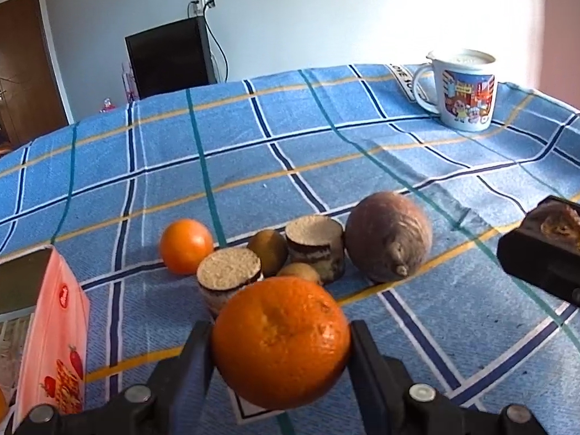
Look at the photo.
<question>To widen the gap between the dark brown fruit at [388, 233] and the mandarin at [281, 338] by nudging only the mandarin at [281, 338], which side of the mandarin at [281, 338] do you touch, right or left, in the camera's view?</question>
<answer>right</answer>
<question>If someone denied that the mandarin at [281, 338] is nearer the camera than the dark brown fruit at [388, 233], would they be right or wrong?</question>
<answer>wrong</answer>
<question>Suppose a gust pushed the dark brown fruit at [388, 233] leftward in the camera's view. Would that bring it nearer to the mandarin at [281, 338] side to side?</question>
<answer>yes</answer>
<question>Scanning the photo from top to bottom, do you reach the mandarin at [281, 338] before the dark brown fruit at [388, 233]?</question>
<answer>no</answer>
